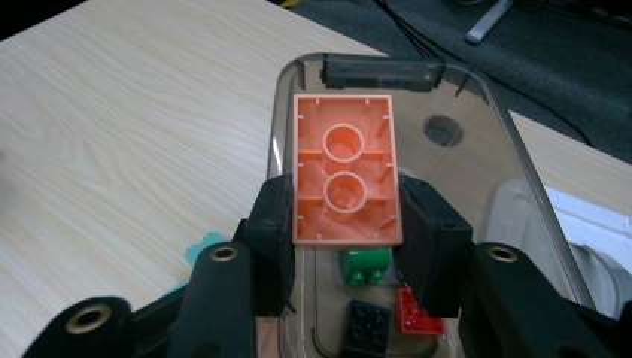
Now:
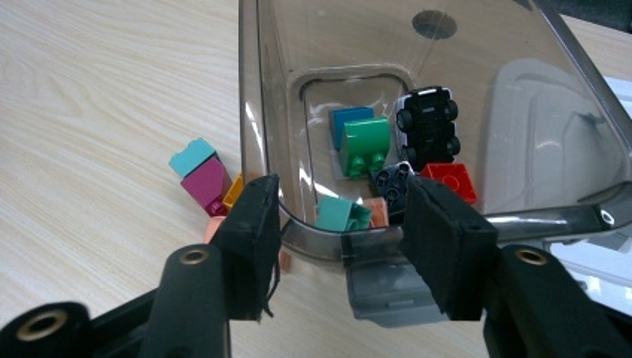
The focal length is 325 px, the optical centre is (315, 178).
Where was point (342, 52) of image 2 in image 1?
hidden
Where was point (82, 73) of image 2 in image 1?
[115, 142]
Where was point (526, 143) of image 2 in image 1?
hidden
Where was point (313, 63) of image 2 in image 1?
hidden
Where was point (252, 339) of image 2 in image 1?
out of view
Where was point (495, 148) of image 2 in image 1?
hidden
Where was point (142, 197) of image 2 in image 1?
[153, 277]
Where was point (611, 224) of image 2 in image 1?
out of view
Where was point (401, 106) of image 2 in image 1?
hidden
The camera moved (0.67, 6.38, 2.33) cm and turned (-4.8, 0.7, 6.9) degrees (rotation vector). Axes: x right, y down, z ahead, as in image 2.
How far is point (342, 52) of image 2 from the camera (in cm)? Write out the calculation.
In image 1: hidden, so can't triangulate
Depth ≈ 33.5 cm
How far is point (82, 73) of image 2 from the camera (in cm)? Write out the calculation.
In image 1: (115, 142)
Lens distortion: small
With the camera's turn undone = (115, 142) rotated by (4.8, -0.7, -6.9) degrees = (103, 139)
Disparity in y = 139 − 73 = 66 px
Pixels from centre = 139 − 178 = -39 px
Depth = (focal length × move down − pixels from centre × move ahead) / disparity = (325 × 6.38 − (-39) × 2.33) / 66 = (2073.5 − (-90.87)) / 66 = 2164.37 / 66 = 32.8 cm
